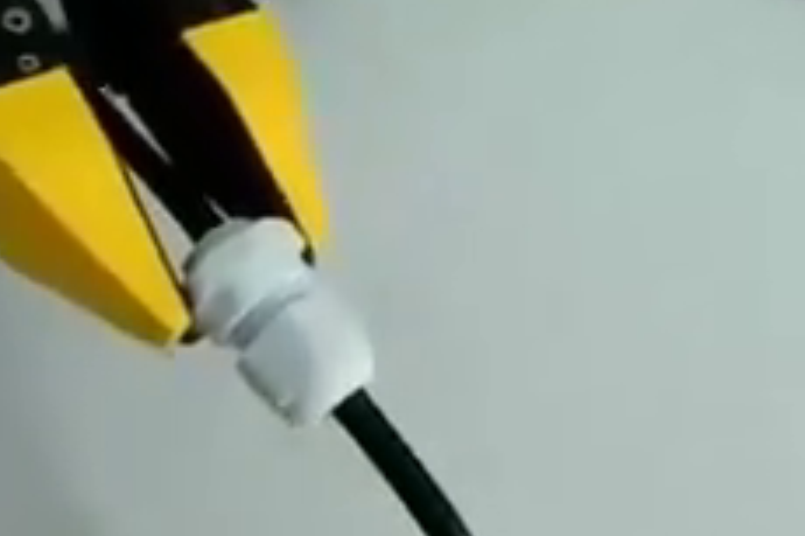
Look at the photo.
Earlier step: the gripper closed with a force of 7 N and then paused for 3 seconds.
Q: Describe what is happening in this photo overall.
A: A gripper with yellow and black fingers is holding a white fitting with a dark cable coming out of it. The background is a plain, pale grey surface with nothing else on it.
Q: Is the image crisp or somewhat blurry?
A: Somewhat blurry
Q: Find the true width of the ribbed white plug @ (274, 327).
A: Around 1.7 cm.
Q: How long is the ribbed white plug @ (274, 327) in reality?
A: Around 3.2 cm.
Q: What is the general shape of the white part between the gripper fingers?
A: It is roughly cylindrical, with a groove around its middle.
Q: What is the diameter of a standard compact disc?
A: 12 centimetres
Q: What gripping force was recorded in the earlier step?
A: The recorded gripping force was 7 N.
